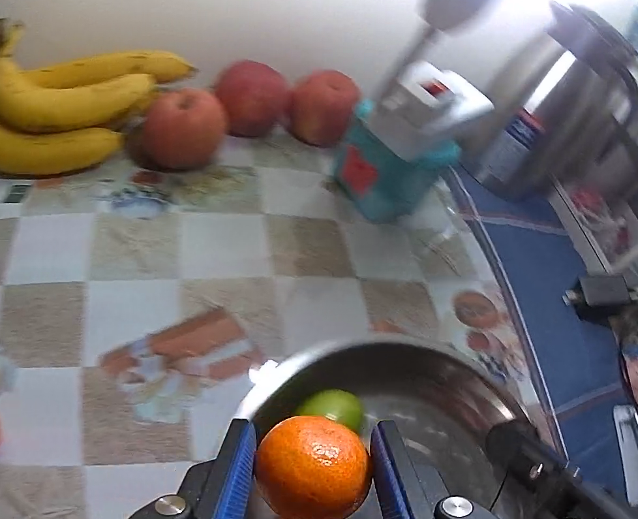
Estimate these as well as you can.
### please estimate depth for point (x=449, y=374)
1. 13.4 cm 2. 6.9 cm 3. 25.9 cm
3. 25.9 cm

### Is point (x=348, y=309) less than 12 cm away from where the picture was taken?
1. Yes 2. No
2. No

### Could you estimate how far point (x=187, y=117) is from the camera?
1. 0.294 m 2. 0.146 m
1. 0.294 m

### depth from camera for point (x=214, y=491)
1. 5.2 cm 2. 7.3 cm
2. 7.3 cm

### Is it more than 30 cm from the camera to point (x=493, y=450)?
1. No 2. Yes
1. No

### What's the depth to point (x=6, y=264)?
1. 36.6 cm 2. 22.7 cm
2. 22.7 cm

